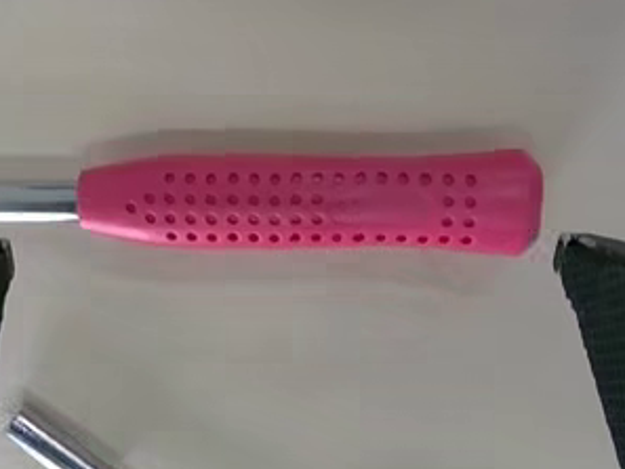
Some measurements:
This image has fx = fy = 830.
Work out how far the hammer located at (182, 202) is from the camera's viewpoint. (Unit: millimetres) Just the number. 191
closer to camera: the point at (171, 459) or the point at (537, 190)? point at (537, 190)
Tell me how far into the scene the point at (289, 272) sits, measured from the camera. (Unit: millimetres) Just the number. 210
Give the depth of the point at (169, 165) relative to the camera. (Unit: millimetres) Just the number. 193
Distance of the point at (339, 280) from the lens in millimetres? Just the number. 209
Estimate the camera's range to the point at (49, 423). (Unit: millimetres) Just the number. 227
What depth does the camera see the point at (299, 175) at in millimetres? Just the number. 193
